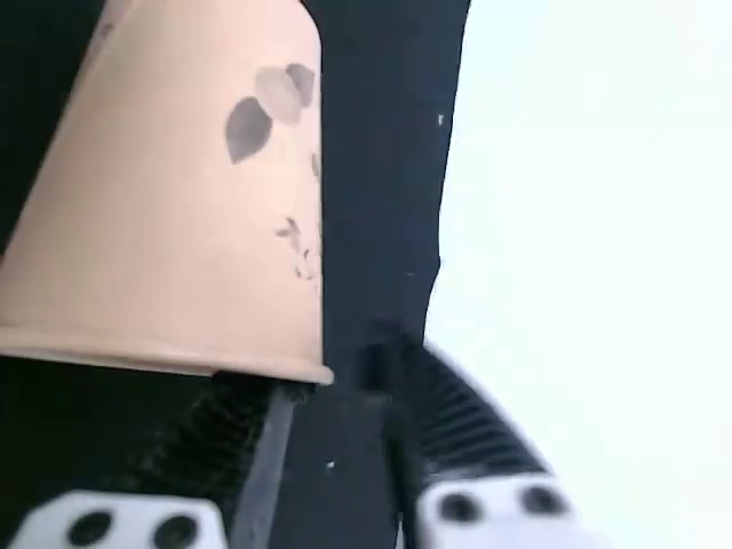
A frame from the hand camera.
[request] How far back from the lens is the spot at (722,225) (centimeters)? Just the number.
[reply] 38.2
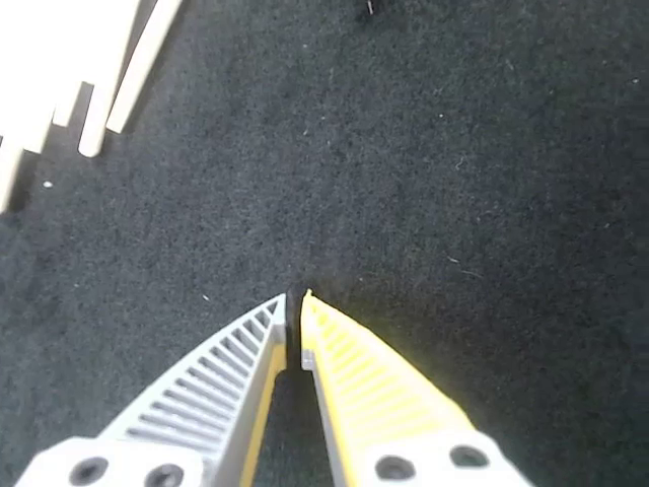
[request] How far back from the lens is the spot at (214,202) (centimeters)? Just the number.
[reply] 13.8
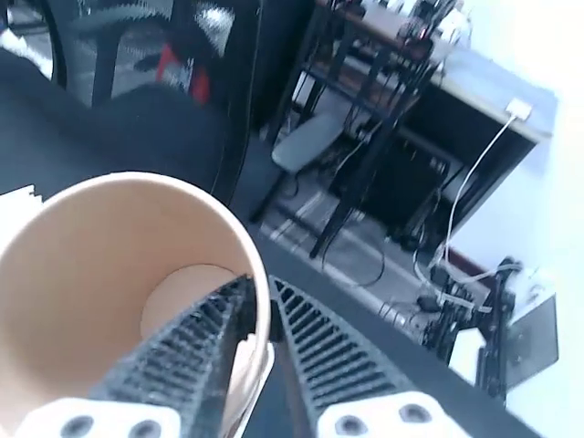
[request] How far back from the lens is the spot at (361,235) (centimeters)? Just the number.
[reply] 180.1
